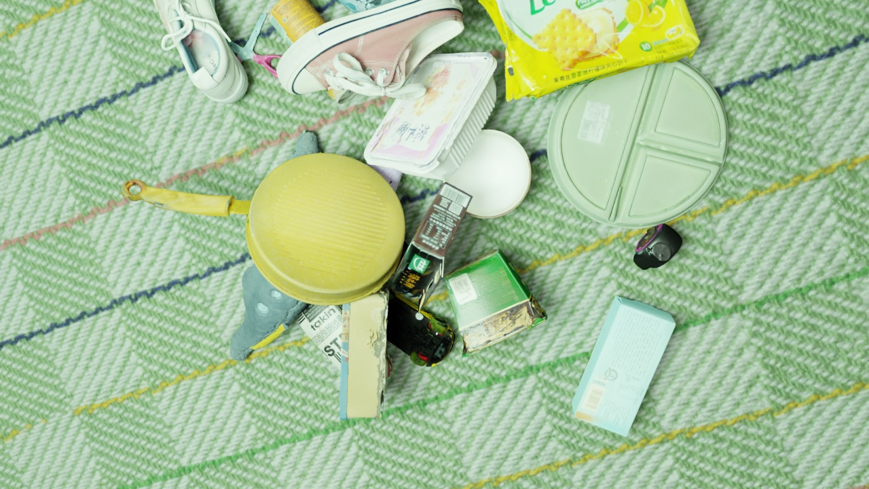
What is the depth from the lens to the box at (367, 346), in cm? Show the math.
Edges: (367, 296), (363, 417)
Actual span across the line of sight ~ 16.0 cm
Span in the image = sqrt((367 - 363)**2 + (417 - 296)**2) = 121 px
Focal length ~ 620 px
Depth = focal length * actual span / span in the image = 620 * 16.0 / 121 = 82.0 cm
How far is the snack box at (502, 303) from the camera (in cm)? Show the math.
Edges: (462, 352), (546, 314)
Actual span across the line of sight ~ 12.1 cm
Span in the image = sqrt((546 - 462)**2 + (352 - 314)**2) = 92 px
Depth = focal length * actual span / span in the image = 620 * 12.1 / 92 = 81.5 cm
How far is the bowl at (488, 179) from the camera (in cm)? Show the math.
Edges: (518, 141), (467, 212)
Actual span across the line of sight ~ 11.5 cm
Span in the image = sqrt((518 - 467)**2 + (212 - 141)**2) = 87 px
Depth = focal length * actual span / span in the image = 620 * 11.5 / 87 = 82.0 cm
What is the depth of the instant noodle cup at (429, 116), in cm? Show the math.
Edges: (475, 52), (402, 172)
Actual span across the line of sight ~ 17.6 cm
Span in the image = sqrt((475 - 402)**2 + (172 - 52)**2) = 140 px
Depth = focal length * actual span / span in the image = 620 * 17.6 / 140 = 77.9 cm
